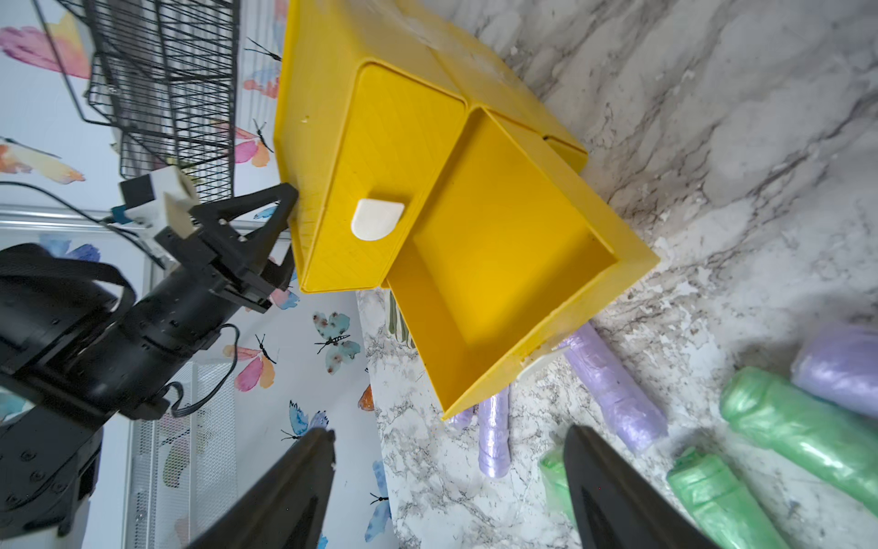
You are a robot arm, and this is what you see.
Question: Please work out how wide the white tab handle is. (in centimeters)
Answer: Looks like 3 cm.

